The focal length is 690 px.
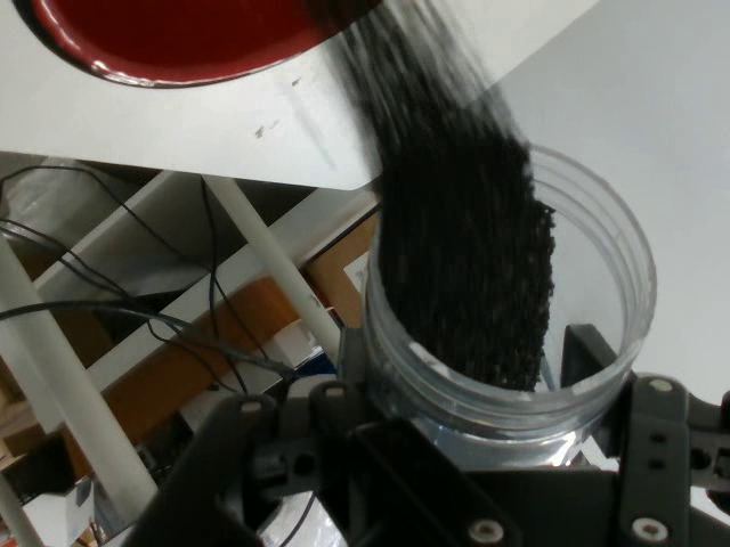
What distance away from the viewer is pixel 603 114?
2.835 feet

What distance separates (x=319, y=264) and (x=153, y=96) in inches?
38.05

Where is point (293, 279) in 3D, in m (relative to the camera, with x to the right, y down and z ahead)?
(-0.112, 0.012, 1.067)

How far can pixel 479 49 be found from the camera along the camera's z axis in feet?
1.809

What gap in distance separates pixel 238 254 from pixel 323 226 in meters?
0.150

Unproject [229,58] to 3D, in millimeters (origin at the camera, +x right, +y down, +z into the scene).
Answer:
(-44, -70, 225)

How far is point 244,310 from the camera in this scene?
1155mm

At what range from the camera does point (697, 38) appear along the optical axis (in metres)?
0.827

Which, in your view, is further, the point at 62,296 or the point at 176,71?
the point at 62,296

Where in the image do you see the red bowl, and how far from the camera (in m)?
(171,46), 0.209 m

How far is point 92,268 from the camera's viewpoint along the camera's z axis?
1331 mm

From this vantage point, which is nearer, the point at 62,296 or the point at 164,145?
the point at 164,145

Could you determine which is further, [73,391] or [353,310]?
[353,310]

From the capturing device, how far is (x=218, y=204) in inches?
48.78

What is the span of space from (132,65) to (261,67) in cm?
5.2

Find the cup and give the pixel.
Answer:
(593, 275)

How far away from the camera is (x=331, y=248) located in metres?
1.283

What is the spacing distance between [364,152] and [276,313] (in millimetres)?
584

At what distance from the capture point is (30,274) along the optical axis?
1.489 meters
